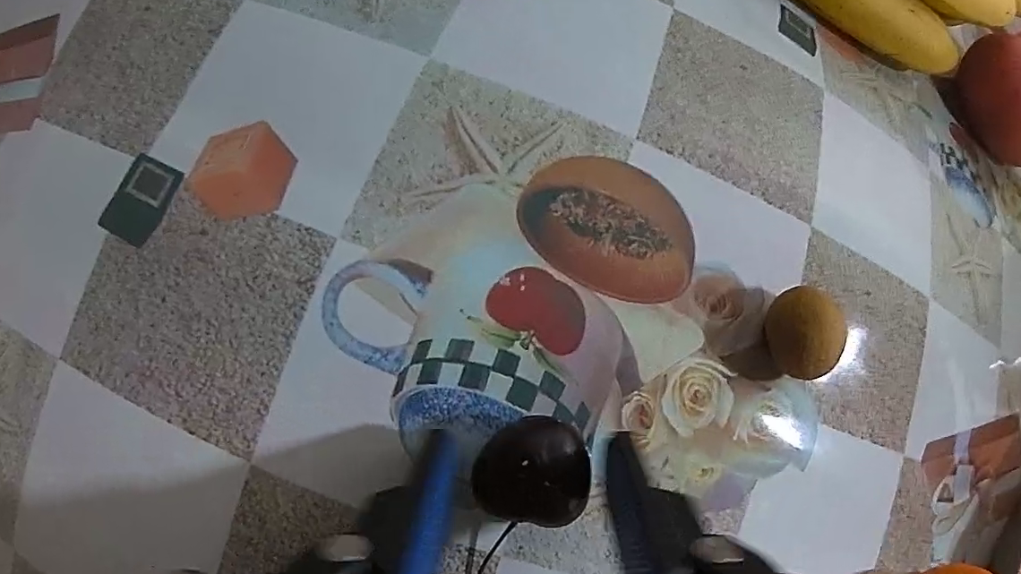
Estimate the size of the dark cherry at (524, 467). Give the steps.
Physical size: about 2.5 cm
Edge pixels: (476, 460), (590, 478)
Apparent size = sqrt((590 - 476)^2 + (478 - 460)^2) = 115 px
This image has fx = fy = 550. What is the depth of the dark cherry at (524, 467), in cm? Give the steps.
Depth = focal length * physical size / apparent size = 550 * 2.5 / 115 = 12.0 cm
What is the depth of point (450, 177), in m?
0.15
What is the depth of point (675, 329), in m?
0.15
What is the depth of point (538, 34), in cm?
15.9
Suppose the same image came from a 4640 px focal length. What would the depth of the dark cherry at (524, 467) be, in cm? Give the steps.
Depth = focal length * physical size / apparent size = 4640 * 2.5 / 115 = 100.9 cm
